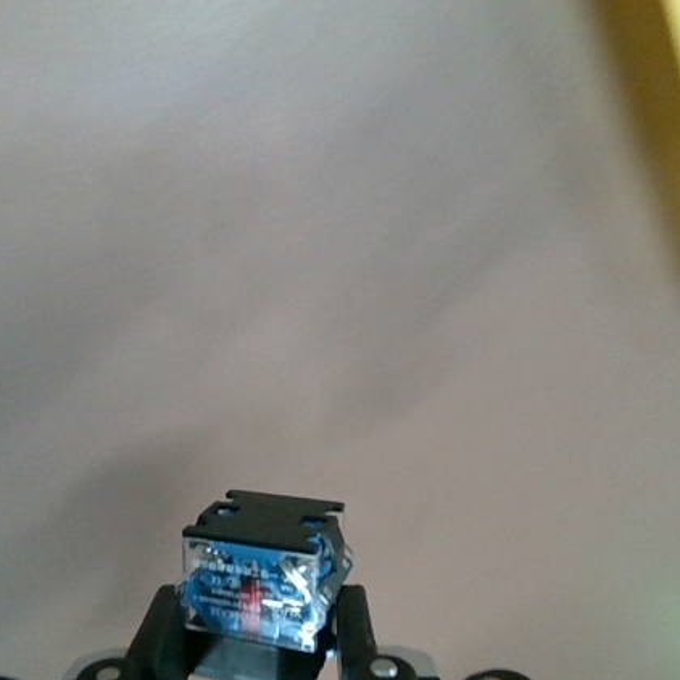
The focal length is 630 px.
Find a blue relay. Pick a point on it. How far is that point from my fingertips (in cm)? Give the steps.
Where the fingertips would meet: pixel (260, 616), depth ≈ 16.4 cm
Blue relay: pixel (268, 556), depth ≈ 13.2 cm
Forward = object depth − fingertip depth = 13.2 − 16.4 = -3.2 cm
Right of the fingertips ≈ 0.4 cm
Down from the fingertips ≈ -2.4 cm
Straight-line distance = √(forward² + right² + down²) = √((-3.2)² + 0.4² + (-2.4)²) = 4.0 cm
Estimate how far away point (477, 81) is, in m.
0.230
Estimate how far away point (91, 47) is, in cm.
19.5
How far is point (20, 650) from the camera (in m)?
0.284
